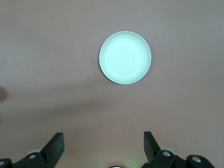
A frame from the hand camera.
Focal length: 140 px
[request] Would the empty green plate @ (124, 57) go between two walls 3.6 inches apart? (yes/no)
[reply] No
